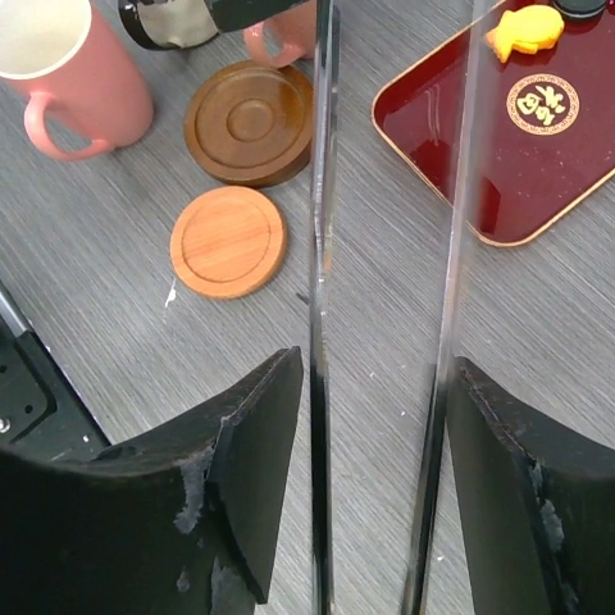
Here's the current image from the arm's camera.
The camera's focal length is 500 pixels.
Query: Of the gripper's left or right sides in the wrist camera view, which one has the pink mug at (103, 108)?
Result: left
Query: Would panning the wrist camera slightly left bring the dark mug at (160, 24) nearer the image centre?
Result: yes
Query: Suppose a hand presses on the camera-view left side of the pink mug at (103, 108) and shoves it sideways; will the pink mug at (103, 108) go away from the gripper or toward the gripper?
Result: toward the gripper
